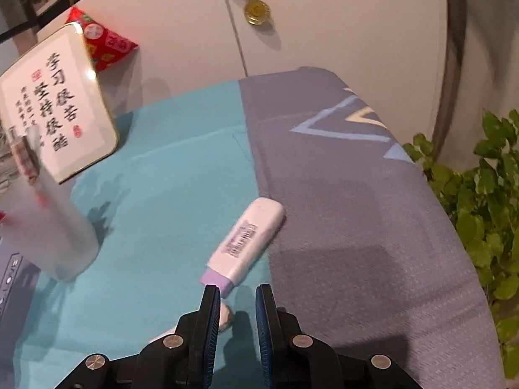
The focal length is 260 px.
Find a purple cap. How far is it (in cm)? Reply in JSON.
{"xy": [207, 274], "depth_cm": 16.8}
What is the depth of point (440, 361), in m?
0.101
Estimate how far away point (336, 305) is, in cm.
14.3
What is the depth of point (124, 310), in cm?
17.5
